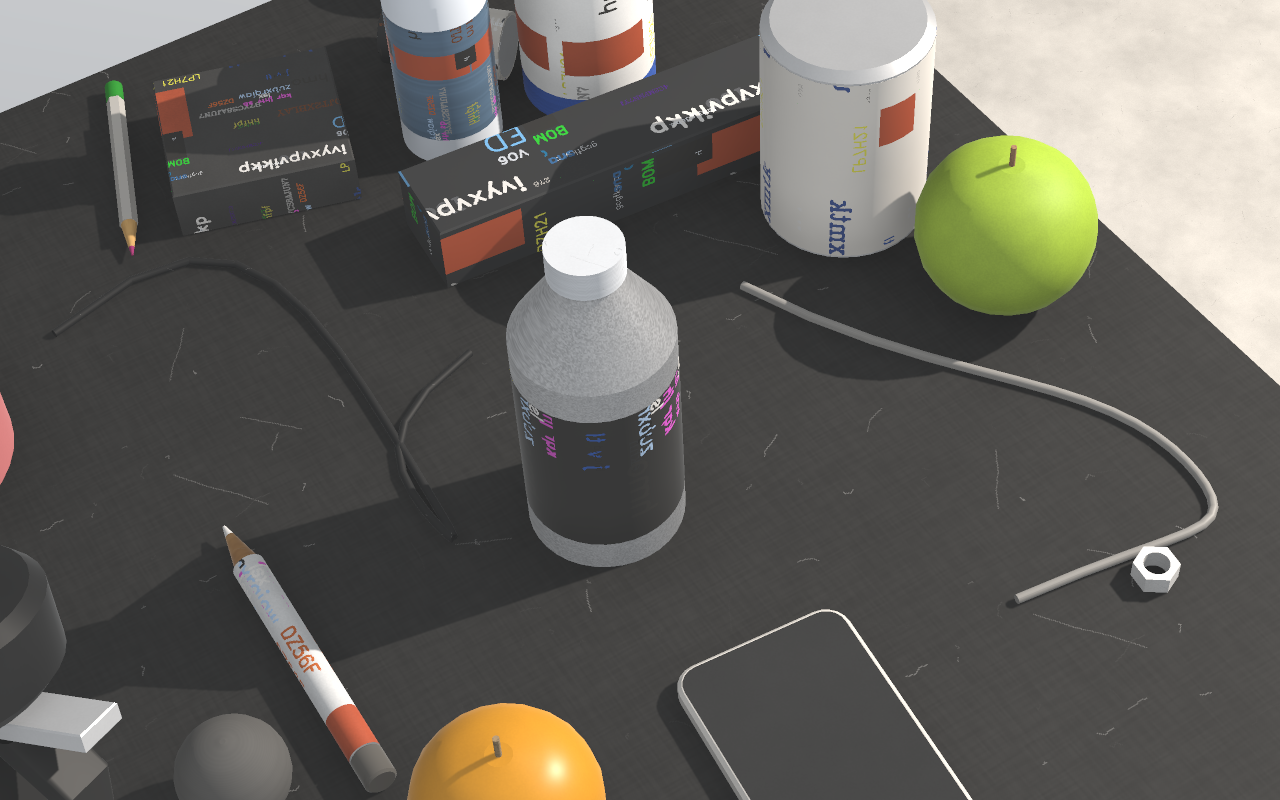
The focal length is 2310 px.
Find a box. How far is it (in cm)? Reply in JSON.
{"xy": [255, 141], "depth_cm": 105.5}
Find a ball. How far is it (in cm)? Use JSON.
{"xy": [233, 761], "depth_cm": 82.3}
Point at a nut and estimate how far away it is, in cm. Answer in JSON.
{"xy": [1157, 559], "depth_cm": 90.8}
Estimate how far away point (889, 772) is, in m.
0.85
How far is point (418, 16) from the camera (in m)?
1.01
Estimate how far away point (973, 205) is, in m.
0.95
